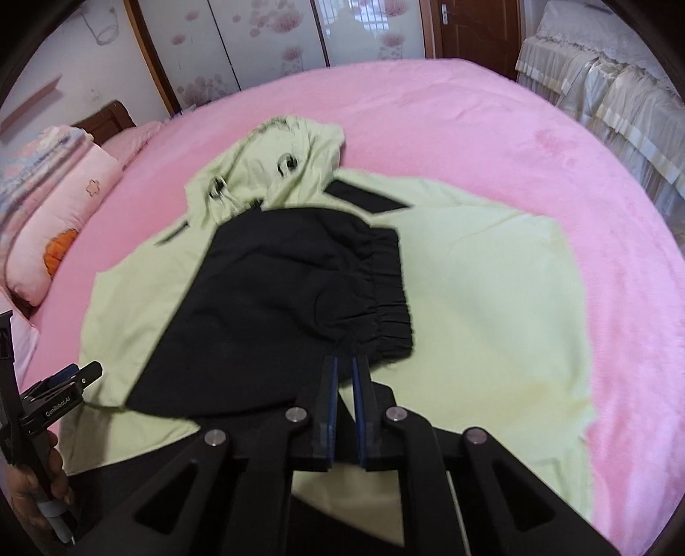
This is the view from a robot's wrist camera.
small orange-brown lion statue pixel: Small orange-brown lion statue not visible.
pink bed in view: Yep.
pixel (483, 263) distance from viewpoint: 18cm.
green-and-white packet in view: Nope.
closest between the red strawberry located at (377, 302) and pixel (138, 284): Red strawberry not visible.
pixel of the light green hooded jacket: (483, 273)
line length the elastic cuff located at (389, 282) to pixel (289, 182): 18cm.
